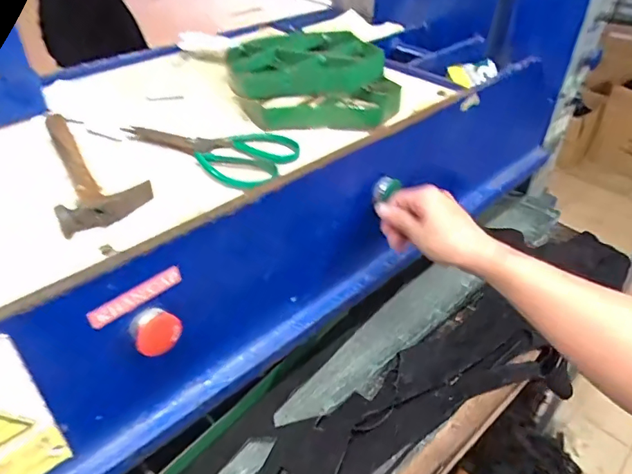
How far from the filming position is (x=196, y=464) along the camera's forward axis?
55.3cm

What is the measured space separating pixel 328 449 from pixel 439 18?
0.91 metres

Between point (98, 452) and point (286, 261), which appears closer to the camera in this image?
point (98, 452)

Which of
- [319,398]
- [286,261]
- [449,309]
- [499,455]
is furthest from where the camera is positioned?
[499,455]

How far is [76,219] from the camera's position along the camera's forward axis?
0.42 metres

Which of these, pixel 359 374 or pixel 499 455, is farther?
pixel 499 455

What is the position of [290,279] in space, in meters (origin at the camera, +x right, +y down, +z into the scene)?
(-0.030, 0.050, 0.568)

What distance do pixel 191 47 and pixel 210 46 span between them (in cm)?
4.5

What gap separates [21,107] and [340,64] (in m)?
0.39

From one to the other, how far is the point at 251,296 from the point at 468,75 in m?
0.57

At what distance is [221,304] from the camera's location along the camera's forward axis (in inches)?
19.64

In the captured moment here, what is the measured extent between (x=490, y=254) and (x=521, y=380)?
25.3cm

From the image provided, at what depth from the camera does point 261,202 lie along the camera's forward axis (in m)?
0.46

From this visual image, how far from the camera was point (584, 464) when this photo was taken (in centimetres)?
162.6

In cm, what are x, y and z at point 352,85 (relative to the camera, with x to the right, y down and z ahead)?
(4.6, -19.0, 60.9)

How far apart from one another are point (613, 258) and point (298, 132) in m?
0.65

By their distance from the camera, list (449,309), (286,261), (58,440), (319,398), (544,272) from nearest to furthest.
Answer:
1. (58,440)
2. (544,272)
3. (286,261)
4. (319,398)
5. (449,309)

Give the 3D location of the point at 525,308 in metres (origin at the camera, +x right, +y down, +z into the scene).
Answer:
(0.209, 0.072, 0.485)

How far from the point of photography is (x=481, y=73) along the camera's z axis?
0.85m

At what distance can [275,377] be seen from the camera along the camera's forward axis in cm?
62.4

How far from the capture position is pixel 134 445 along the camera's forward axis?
0.48 m

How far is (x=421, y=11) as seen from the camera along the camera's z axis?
1.09 metres

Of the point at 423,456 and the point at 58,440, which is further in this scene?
the point at 423,456
